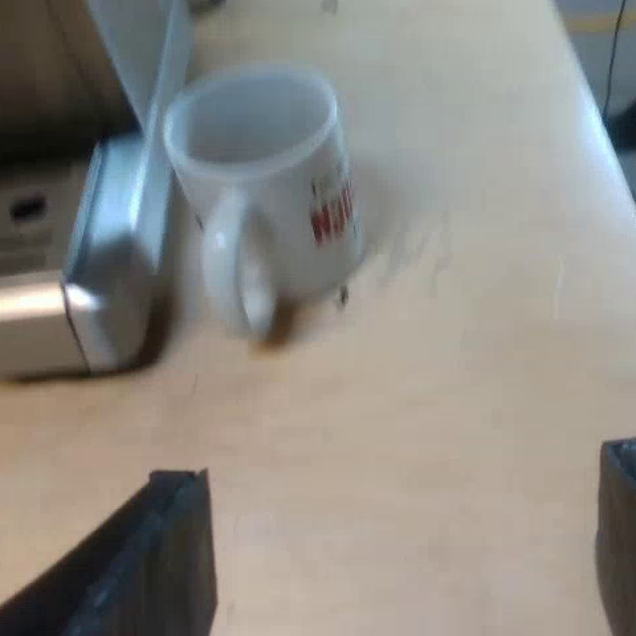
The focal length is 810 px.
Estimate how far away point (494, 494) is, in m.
0.347
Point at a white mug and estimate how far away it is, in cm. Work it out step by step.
Position in the image: (252, 135)
Edges: (236, 69), (300, 298)
Apparent span = √((300 - 236)² + (298 - 69)²) = 238 px
True span ≈ 11.9 cm
Depth = focal length · true span / apparent span = 810 · 11.9 / 238 = 40.5 cm
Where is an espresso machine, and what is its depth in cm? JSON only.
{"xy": [64, 85], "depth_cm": 42.3}
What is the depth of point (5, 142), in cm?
44.6
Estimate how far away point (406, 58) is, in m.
0.569
